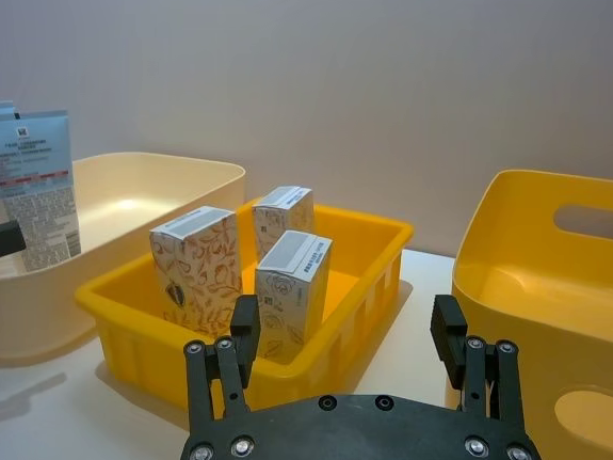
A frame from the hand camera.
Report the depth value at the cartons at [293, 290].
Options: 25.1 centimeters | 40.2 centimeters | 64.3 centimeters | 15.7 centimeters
25.1 centimeters
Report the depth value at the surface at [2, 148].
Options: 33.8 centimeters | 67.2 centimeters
33.8 centimeters
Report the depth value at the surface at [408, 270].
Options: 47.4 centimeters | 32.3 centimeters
47.4 centimeters
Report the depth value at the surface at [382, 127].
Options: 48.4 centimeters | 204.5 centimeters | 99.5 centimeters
48.4 centimeters
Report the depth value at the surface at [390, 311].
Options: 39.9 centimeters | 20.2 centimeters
39.9 centimeters
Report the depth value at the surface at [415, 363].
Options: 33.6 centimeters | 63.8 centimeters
33.6 centimeters
